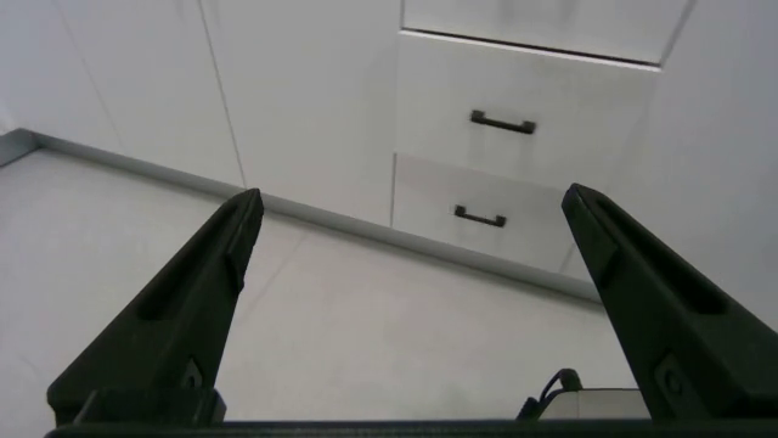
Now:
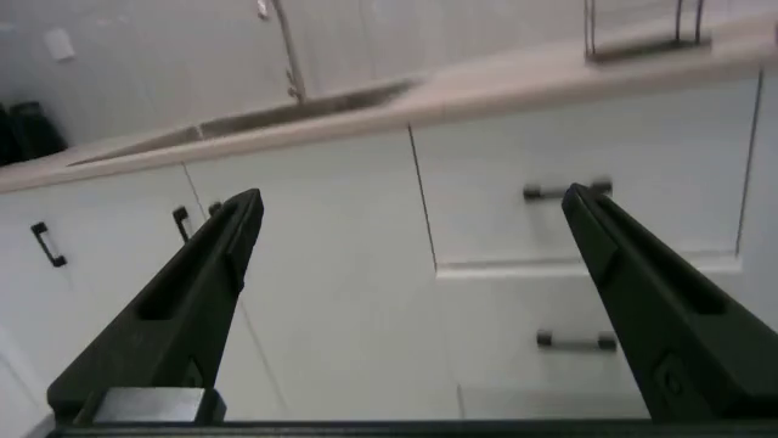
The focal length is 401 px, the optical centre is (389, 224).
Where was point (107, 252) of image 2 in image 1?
out of view
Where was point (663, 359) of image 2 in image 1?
on the gripper
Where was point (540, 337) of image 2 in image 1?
[474, 113]
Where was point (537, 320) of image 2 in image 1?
[476, 98]
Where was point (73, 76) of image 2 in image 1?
out of view
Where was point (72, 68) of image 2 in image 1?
out of view
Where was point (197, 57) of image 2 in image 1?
out of view
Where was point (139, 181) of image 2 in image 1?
out of view
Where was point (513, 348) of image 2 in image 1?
[449, 123]
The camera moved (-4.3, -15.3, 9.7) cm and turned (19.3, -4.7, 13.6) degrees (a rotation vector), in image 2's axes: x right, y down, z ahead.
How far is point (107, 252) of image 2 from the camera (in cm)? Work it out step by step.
Match in image 1: out of view, so can't triangulate
Depth by eye ≈ 85.2 cm
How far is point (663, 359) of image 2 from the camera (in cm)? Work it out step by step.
Match in image 1: it moves with the camera, so can't triangulate
Depth by eye ≈ 8.6 cm
